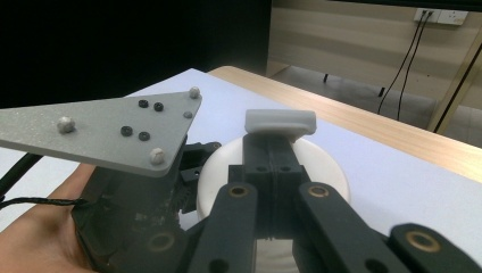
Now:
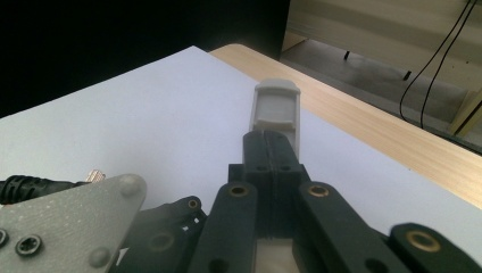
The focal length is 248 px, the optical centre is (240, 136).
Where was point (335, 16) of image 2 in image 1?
[311, 44]
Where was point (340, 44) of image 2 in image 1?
[318, 68]
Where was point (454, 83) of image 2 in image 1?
[420, 94]
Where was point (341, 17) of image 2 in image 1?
[316, 44]
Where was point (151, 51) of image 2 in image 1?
[151, 80]
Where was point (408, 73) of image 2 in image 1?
[382, 90]
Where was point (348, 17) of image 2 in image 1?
[322, 44]
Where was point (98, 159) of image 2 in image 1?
hidden
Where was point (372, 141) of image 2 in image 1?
[347, 128]
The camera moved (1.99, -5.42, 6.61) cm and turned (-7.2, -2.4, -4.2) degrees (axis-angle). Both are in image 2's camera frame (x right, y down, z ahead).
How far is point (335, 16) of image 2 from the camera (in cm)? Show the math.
Match in image 1: (311, 44)
Lens distortion: small
Corrected for the turn = (311, 44) rotated by (7.2, 2.4, 4.2) degrees = (335, 11)
Parallax in y = 11 - 16 = -5 px, too small to triangulate
Depth ~ 124.9 cm
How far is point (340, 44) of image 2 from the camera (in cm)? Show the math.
Match in image 1: (318, 68)
Lens distortion: small
Corrected for the turn = (318, 68) rotated by (7.2, 2.4, 4.2) degrees = (339, 39)
Parallax in y = 39 - 44 = -5 px, too small to triangulate
Depth ~ 132.0 cm
